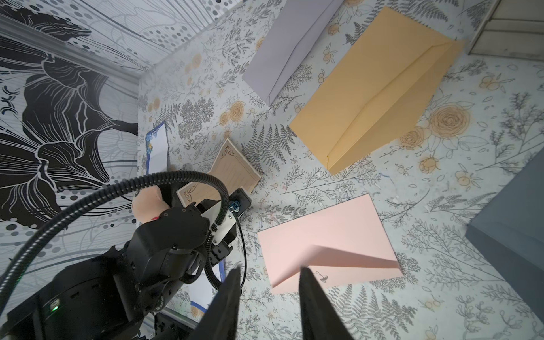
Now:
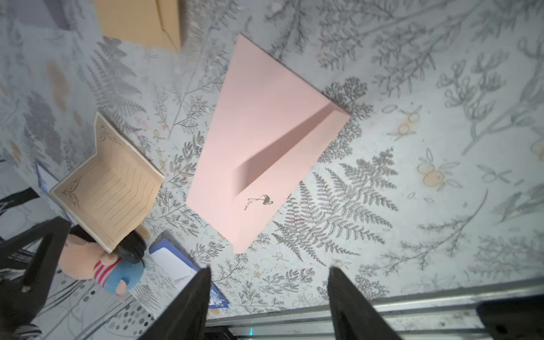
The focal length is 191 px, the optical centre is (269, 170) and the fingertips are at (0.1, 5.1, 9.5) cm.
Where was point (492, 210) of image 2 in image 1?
out of view
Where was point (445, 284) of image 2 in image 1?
out of view
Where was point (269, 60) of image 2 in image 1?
[376, 216]
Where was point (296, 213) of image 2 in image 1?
[333, 299]
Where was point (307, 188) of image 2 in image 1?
[352, 291]
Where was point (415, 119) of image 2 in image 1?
[437, 305]
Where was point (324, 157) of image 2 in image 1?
[375, 283]
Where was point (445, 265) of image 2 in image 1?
out of view
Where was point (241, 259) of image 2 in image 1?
[267, 296]
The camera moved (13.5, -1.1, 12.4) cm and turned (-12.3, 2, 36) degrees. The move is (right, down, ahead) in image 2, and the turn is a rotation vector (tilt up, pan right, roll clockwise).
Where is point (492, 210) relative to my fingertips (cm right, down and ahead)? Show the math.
Same point in image 1: out of view, so can't triangulate
Depth ~ 13.8 cm
Right of the camera ~ 16.2 cm
Down from the camera ~ 2.7 cm
From the fingertips = (right, down, depth) - fingertips = (16.2, 2.7, 13.8) - (0.1, 5.1, 9.5) = (16.1, -2.4, 4.3) cm
Would the fingertips close on that exact spot? no
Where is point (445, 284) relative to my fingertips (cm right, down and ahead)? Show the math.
Same point in image 1: out of view, so can't triangulate
Depth ~ 17.6 cm
Right of the camera ~ 16.3 cm
Down from the camera ~ 9.9 cm
From the fingertips = (right, down, depth) - fingertips = (16.3, 9.9, 17.6) - (0.1, 5.1, 9.5) = (16.2, 4.8, 8.1) cm
Would the fingertips close on that exact spot? no
